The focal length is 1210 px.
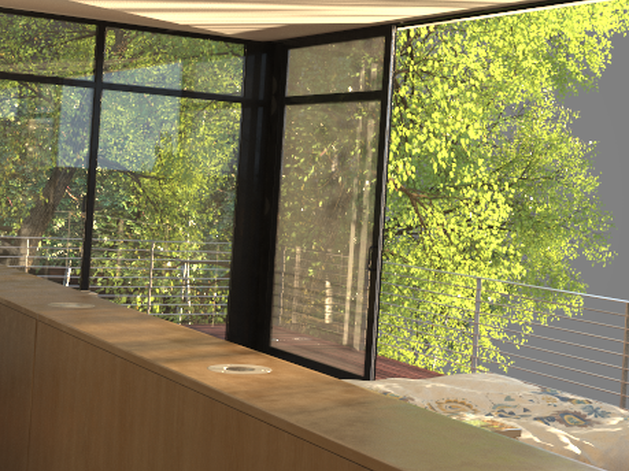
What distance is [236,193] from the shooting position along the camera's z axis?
31.8 feet

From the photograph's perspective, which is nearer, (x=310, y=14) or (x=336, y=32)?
(x=310, y=14)

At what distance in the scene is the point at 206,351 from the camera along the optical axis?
301 cm

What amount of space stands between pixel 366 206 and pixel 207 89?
1941 mm

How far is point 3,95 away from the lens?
8851mm

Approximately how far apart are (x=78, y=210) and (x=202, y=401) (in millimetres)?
6790

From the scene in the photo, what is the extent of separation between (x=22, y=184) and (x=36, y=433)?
558cm

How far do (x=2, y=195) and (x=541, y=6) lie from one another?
4.20m

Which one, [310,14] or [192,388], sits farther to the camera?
[310,14]

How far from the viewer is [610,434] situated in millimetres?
4073

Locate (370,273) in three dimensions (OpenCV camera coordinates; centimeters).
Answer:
(38, 25, 820)

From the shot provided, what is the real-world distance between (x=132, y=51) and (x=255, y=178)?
1377 mm

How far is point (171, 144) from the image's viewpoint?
30.9ft

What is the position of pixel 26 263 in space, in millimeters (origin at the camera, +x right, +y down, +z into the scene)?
(-2020, 190, 9008)

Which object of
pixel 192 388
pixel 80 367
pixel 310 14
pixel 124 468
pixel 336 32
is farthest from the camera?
pixel 336 32

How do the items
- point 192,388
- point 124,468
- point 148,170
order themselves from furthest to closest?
1. point 148,170
2. point 124,468
3. point 192,388

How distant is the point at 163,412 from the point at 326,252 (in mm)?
6072

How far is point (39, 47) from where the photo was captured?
893 centimetres

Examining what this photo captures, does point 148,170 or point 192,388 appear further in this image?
point 148,170

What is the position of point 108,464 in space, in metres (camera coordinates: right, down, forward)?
(-0.48, 0.55, 3.03)

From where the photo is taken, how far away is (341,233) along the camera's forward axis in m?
8.58

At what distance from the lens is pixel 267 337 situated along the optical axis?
9.58 m

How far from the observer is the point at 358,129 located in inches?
332
